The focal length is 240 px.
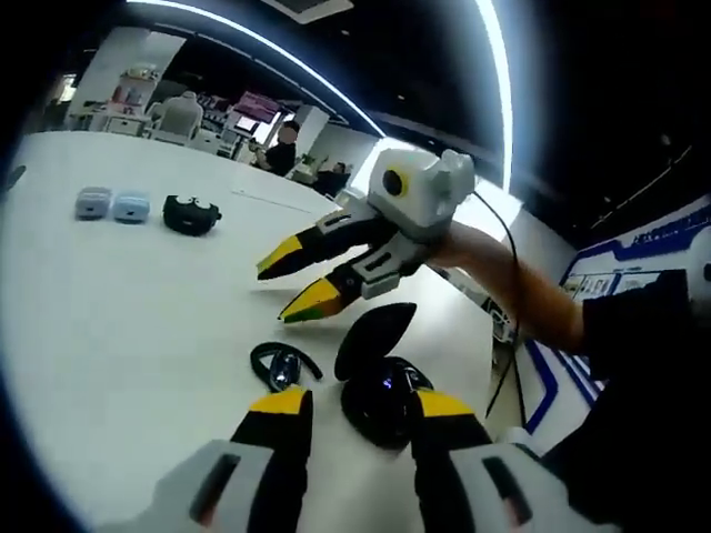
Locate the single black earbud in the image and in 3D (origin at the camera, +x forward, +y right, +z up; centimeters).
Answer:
(286, 362), at (13.5, -4.6, -5.1)

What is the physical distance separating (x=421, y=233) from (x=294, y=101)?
7173 millimetres

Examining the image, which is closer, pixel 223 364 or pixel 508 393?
pixel 223 364

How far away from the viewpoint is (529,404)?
1.778 meters

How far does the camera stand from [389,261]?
0.614ft

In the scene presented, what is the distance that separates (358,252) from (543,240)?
4747 millimetres

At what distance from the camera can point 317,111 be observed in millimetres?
4999

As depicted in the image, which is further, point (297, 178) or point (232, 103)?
point (232, 103)

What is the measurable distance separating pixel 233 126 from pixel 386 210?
3325 millimetres

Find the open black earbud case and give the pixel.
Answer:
(376, 379)

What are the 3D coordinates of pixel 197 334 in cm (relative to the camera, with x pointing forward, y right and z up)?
(12.1, -10.5, -3.5)

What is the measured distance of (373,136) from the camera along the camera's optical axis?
5184 mm

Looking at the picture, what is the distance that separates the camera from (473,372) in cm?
28.6

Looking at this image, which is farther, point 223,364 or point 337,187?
point 337,187

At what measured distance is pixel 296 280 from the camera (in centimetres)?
25.5

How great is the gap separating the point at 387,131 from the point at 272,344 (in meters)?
6.039

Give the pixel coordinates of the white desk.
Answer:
(132, 323)

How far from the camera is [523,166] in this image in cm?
273.2

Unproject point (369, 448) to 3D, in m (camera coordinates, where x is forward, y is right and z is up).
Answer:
(0.117, 0.005, -0.103)

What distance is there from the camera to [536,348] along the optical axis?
261.9cm
